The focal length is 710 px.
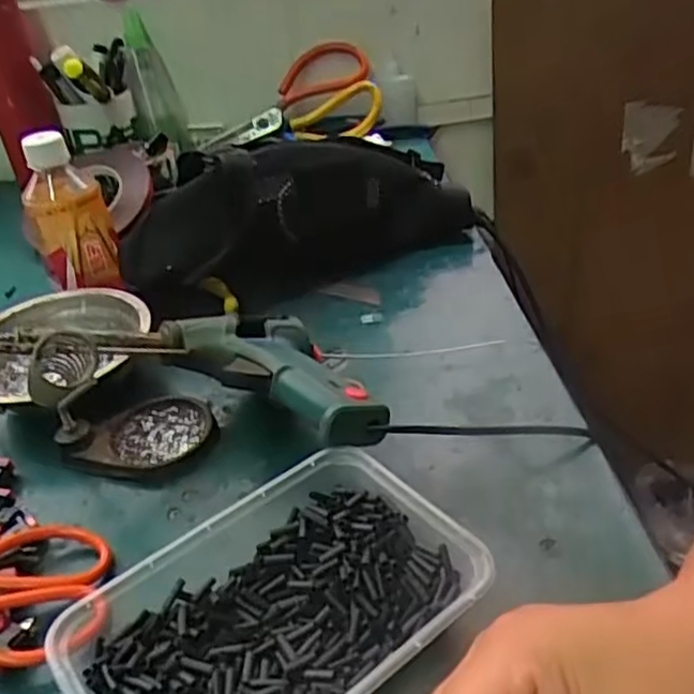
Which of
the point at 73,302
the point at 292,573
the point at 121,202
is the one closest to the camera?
the point at 292,573

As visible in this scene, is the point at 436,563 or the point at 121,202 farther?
the point at 121,202

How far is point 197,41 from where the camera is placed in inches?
32.22

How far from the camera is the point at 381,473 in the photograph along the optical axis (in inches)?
13.71

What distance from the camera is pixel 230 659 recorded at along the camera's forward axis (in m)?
0.306

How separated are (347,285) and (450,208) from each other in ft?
0.369

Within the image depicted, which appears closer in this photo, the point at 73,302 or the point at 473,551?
the point at 473,551

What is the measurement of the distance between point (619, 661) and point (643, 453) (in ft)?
2.927

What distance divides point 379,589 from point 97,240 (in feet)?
1.210

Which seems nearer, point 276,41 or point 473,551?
point 473,551

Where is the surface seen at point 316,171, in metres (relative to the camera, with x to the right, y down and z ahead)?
(-0.023, -0.133, 0.540)

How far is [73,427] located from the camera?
427mm

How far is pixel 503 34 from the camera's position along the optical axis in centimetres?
68.5

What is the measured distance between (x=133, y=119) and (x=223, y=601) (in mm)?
570

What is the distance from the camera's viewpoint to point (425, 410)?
439mm

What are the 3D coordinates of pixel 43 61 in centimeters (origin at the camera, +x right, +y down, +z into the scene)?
(-30.6, -28.8, 71.7)

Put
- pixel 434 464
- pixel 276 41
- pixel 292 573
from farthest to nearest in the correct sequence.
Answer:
pixel 276 41 > pixel 434 464 > pixel 292 573

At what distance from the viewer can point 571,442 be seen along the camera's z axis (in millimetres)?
400

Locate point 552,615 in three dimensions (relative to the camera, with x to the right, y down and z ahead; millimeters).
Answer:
(62, 81, 214)

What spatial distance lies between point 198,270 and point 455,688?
40.1 centimetres

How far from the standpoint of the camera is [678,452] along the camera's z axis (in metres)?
1.032

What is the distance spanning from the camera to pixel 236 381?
405 mm
